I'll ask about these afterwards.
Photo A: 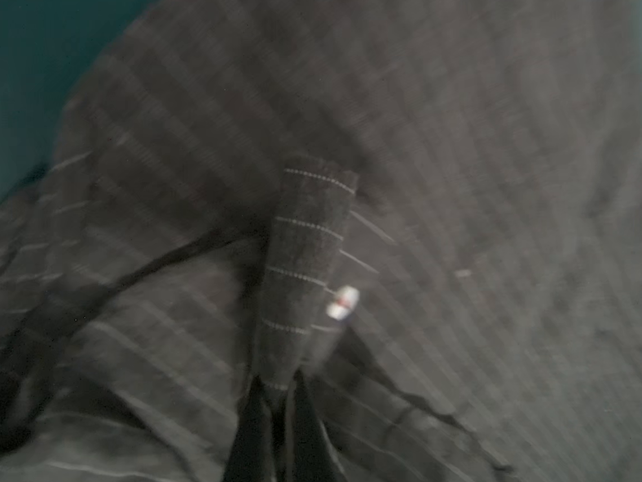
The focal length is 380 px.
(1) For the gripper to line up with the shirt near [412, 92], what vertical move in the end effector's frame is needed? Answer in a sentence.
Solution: You need 5.4 cm up.
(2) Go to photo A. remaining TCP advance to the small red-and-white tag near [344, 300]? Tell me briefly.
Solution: Something like 5.3 cm.
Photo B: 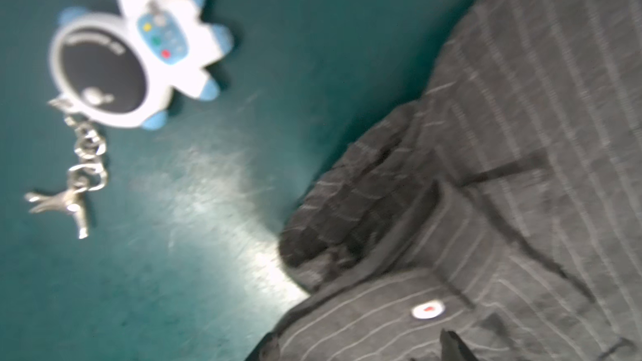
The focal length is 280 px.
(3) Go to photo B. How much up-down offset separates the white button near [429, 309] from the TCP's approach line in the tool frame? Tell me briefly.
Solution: Target offset 0.3 cm up.
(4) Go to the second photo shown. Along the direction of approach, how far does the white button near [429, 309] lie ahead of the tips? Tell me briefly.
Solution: Approximately 1.7 cm.
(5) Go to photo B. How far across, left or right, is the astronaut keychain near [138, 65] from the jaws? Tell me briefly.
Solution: 6.3 cm left, roughly.
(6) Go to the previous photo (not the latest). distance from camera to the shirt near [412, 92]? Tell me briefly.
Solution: Close to 14.5 cm.
